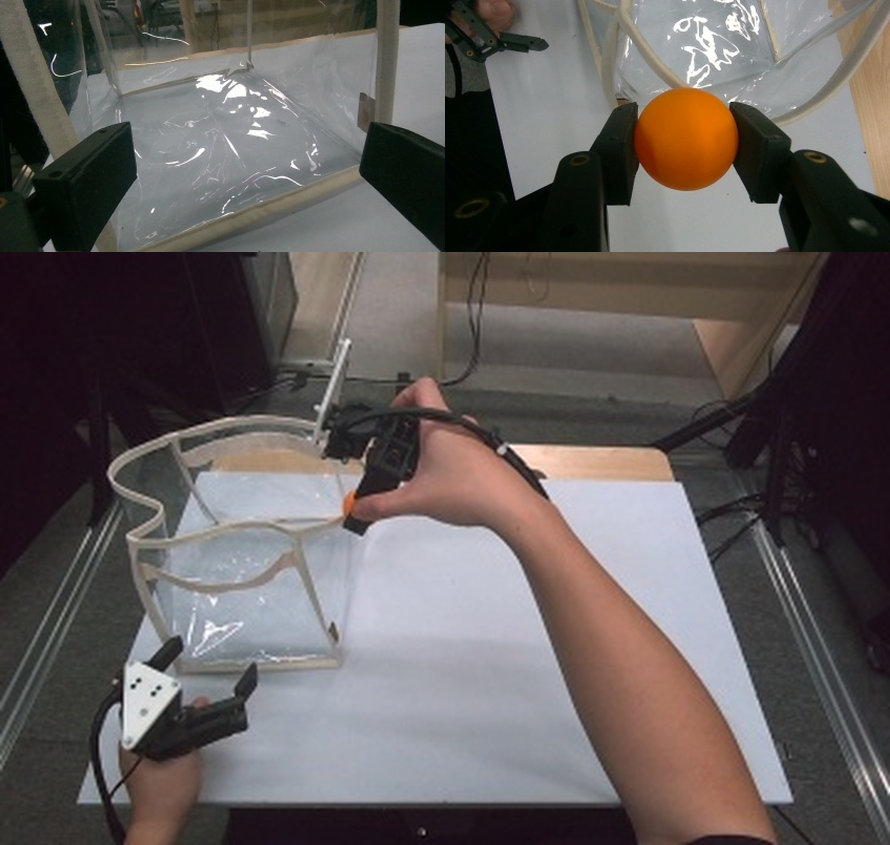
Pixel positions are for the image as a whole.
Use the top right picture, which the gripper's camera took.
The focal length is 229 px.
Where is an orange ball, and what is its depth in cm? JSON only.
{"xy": [684, 145], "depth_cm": 8.6}
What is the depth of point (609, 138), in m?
0.08
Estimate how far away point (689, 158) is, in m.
0.09
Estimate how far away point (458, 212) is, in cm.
5.4
